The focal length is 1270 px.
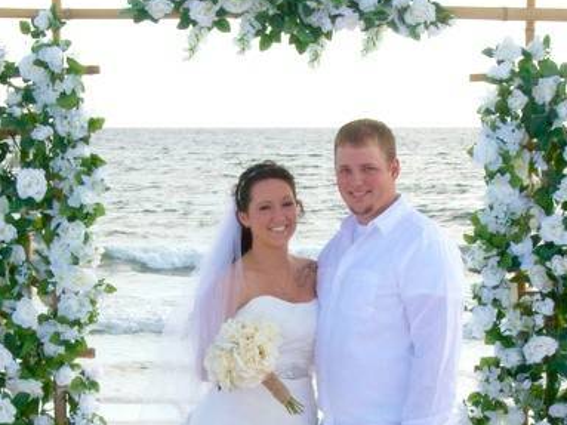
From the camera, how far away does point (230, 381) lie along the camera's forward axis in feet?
14.4

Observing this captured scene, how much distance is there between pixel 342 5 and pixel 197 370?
149cm

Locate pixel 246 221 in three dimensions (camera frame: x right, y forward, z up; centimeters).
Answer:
(-14, 465, -3)

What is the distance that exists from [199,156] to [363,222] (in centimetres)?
2650

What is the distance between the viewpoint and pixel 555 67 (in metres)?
4.82

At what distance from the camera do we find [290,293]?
4625 millimetres

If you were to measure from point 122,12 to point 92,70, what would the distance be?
0.29 m

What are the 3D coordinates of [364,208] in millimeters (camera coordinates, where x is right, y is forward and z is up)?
(282, 4386, 15)

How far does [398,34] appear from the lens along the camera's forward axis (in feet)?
16.3

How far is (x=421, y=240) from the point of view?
168 inches

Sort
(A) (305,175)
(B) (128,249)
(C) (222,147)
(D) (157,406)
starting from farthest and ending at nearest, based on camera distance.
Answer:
(C) (222,147)
(A) (305,175)
(B) (128,249)
(D) (157,406)

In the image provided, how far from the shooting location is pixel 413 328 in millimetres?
4247

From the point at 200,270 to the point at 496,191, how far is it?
1180 mm

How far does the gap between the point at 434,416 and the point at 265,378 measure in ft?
2.15

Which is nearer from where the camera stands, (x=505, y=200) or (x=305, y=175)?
(x=505, y=200)

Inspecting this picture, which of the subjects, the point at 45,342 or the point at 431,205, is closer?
the point at 45,342

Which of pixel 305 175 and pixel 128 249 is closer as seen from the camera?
pixel 128 249

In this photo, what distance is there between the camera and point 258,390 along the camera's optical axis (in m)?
4.60

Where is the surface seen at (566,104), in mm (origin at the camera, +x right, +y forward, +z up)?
(1070, 4810, 409)

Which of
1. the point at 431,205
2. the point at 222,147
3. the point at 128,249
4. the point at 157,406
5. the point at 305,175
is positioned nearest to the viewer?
the point at 157,406

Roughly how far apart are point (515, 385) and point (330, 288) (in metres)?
1.00

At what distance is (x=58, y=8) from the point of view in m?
5.01

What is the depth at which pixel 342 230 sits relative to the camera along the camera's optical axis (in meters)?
4.58
